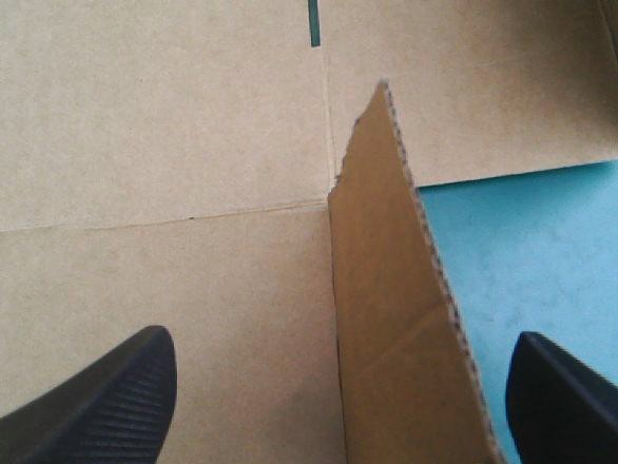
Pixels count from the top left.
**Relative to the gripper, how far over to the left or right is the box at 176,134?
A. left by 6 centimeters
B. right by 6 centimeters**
A

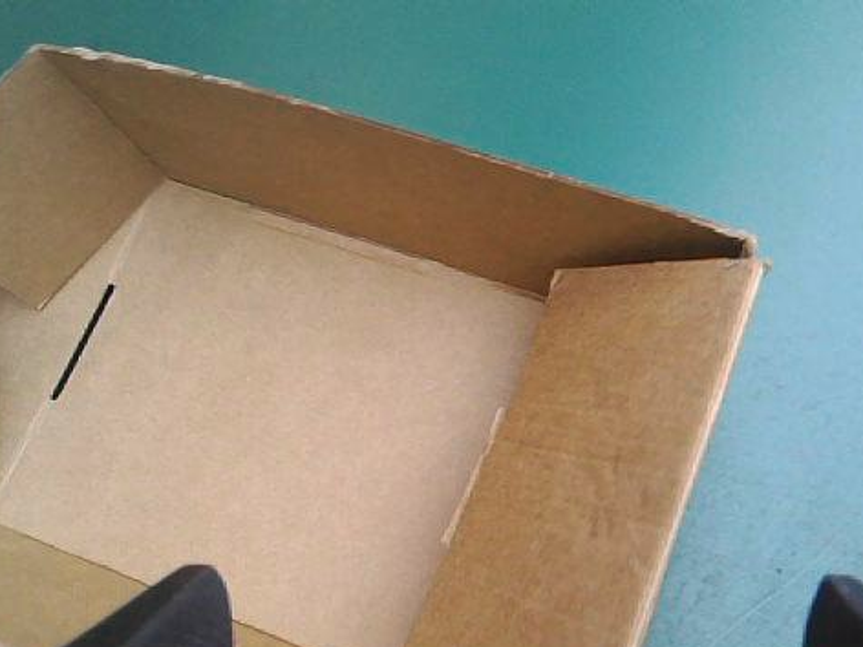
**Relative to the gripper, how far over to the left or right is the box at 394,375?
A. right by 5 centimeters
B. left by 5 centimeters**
B

